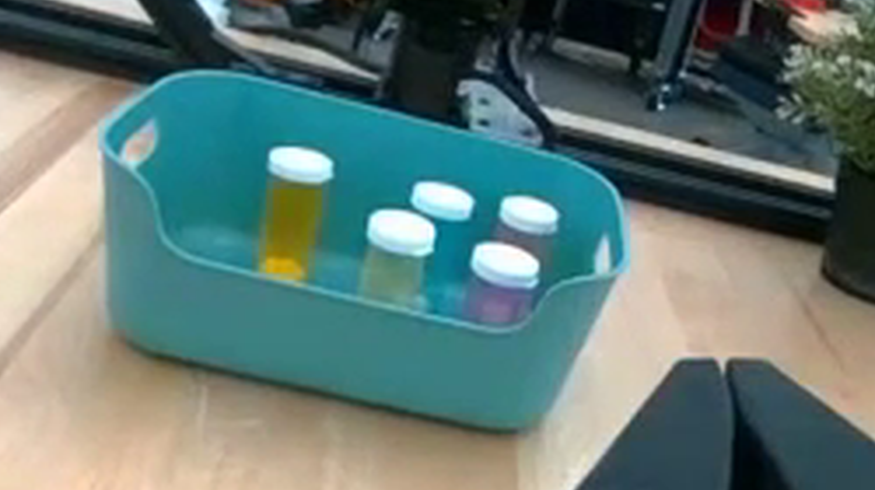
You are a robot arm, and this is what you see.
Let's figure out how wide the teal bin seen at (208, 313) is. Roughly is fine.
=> About 7 inches.
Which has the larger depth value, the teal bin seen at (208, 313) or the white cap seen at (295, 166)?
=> The white cap.
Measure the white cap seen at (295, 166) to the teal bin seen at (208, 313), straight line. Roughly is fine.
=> About 3 inches.
